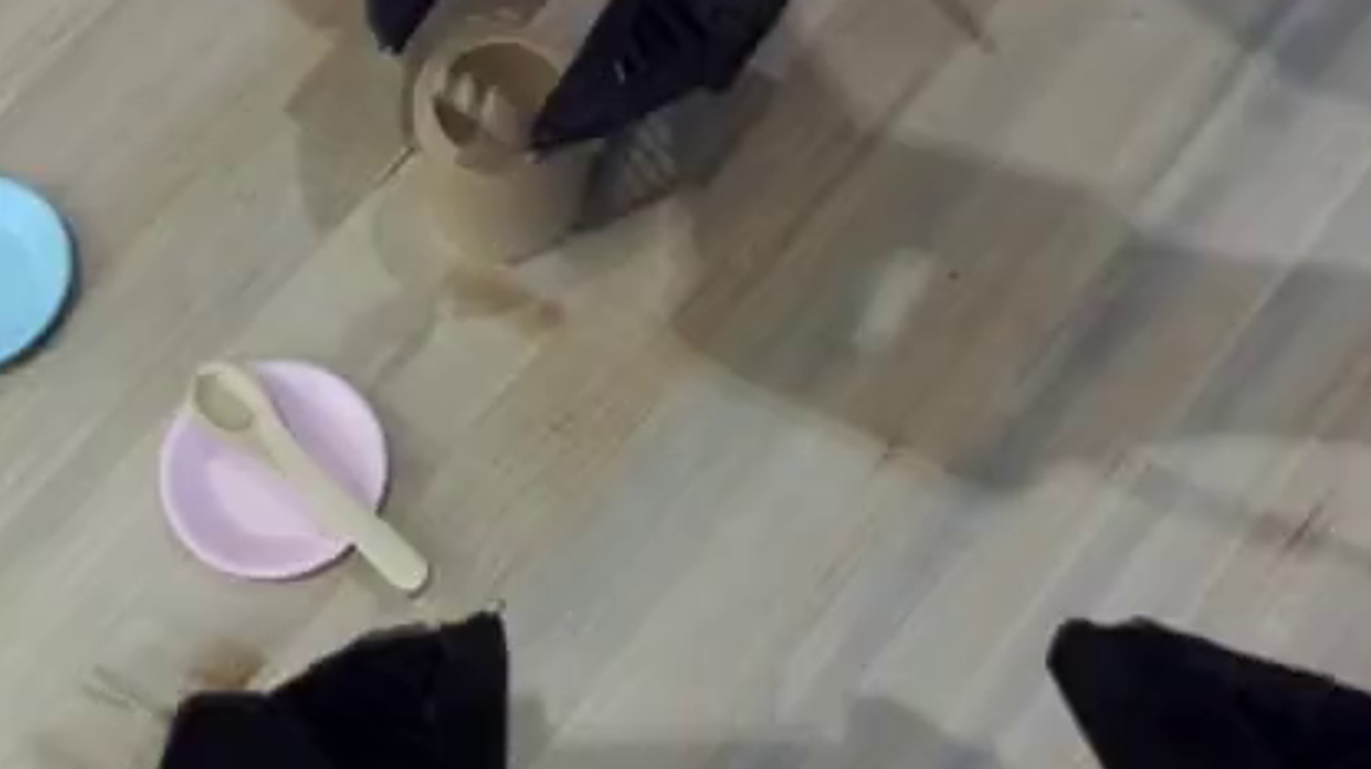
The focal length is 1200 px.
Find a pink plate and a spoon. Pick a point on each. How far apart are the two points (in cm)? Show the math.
Pink plate: at (238, 517), depth: about 42.0 cm
Spoon: at (231, 402), depth: about 42.0 cm
Gap in the image plane: about 4.0 cm
Depth gap = 42.0 - 42.0 = 0.0 cm
Total distance = sqrt(gap in the image plane^2 + depth gap^2) = sqrt(4.0^2 + 0.0^2) = 4.0 cm
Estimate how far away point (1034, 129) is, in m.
0.448
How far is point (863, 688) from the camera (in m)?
0.402
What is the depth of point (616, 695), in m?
0.404
